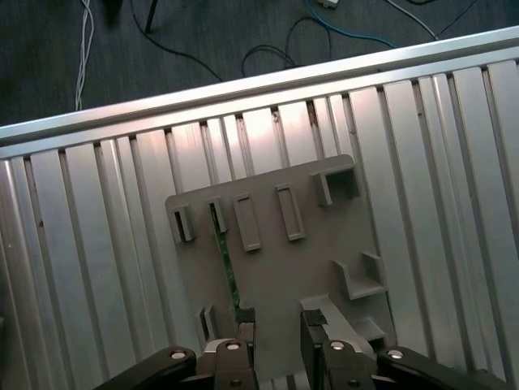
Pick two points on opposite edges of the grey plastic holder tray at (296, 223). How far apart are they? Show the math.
True size ≈ 20.7 cm
Edge pixels: (188, 295), (375, 248)
Size in the image = sqrt((375 - 188)^2 + (295 - 248)^2) = 193 px
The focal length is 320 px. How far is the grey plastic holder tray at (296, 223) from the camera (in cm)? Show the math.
Distance = focal length * true size / size in the image = 320 * 20.7 / 193 = 34.3 cm
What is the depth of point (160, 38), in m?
1.192
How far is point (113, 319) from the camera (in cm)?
35.0
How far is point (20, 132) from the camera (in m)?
0.350
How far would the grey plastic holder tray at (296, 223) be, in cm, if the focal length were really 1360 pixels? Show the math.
Distance = focal length * true size / size in the image = 1360 * 20.7 / 193 = 145.9 cm
